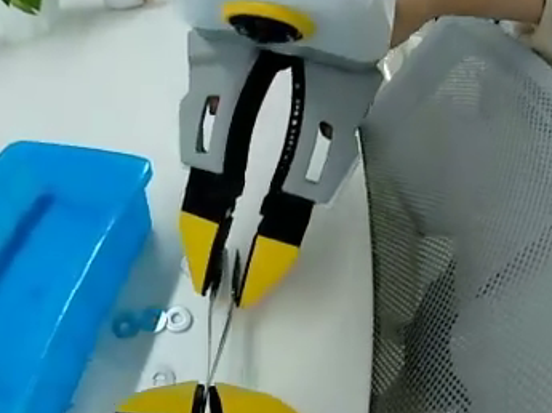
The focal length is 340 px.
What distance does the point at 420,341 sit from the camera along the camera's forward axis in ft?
0.64

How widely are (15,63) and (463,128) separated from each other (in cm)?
62.0

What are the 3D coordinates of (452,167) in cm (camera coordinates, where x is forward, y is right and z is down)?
(24.2, 14.1, -3.1)

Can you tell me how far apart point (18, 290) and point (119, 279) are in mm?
75

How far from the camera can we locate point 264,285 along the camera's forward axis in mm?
165

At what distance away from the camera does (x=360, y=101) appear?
133mm

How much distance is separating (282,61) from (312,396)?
16.4 cm

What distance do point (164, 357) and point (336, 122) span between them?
14.6 centimetres

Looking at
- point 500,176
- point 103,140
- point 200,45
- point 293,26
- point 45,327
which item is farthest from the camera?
point 103,140

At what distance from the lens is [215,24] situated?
93mm

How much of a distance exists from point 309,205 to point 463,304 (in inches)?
5.10

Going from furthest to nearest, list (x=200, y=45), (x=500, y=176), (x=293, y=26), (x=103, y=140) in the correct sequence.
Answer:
(x=103, y=140)
(x=500, y=176)
(x=200, y=45)
(x=293, y=26)

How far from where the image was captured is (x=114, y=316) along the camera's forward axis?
0.17 m

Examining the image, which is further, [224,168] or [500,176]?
[500,176]

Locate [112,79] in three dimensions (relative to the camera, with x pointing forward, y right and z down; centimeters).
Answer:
(35.4, -19.1, -15.8)

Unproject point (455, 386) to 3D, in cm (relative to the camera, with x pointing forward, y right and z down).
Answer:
(15.7, 11.0, 10.0)

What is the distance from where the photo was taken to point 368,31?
84mm

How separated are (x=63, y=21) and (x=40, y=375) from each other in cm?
73.2

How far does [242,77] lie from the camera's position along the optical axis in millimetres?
137

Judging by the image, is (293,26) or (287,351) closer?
(293,26)

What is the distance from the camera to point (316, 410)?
154 millimetres

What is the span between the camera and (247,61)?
134 millimetres

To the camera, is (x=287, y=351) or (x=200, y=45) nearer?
(x=200, y=45)
